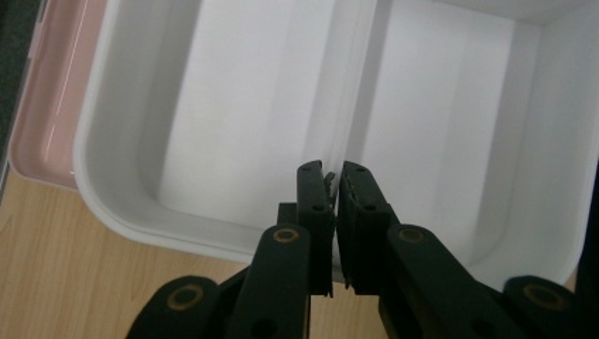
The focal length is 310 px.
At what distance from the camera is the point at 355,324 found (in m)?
0.297

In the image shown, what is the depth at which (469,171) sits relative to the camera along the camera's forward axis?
0.605ft

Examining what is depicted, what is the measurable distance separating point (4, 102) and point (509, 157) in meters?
1.427

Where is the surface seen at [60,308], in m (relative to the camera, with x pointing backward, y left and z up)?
(-0.332, 0.262, -0.152)

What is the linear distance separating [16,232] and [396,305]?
0.441 m

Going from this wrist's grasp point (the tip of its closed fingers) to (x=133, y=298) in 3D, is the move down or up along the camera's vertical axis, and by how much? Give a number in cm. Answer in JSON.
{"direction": "down", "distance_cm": 13.0}

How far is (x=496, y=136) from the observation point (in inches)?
7.30

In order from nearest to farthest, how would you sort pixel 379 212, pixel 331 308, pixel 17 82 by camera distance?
pixel 379 212 < pixel 331 308 < pixel 17 82

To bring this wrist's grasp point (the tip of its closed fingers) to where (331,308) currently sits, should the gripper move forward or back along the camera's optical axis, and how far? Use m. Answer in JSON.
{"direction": "forward", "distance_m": 0.186}

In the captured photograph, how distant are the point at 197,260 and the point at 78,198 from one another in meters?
0.155

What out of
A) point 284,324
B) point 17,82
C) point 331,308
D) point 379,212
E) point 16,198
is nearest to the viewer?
point 284,324

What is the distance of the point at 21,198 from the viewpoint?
34.7 cm

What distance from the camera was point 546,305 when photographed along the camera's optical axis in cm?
5.4

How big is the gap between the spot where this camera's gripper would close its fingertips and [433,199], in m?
0.102

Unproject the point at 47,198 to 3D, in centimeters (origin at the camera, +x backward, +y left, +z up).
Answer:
(-34.3, 28.5, -3.2)

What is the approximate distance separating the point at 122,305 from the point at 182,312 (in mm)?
344

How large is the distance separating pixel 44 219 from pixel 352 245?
0.400m

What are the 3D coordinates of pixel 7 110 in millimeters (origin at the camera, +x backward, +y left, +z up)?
(-1031, 988, 199)

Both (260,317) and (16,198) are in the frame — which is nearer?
(260,317)

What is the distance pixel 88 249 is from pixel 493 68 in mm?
409

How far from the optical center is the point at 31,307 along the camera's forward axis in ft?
1.102

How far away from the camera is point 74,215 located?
338mm

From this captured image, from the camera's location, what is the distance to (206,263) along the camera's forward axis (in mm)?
317

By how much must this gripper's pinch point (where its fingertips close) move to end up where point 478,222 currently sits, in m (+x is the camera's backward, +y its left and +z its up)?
(-0.072, -0.099, -0.025)

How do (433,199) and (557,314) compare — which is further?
(433,199)

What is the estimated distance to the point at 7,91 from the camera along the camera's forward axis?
103.4 cm

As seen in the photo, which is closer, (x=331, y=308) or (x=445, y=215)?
(x=445, y=215)
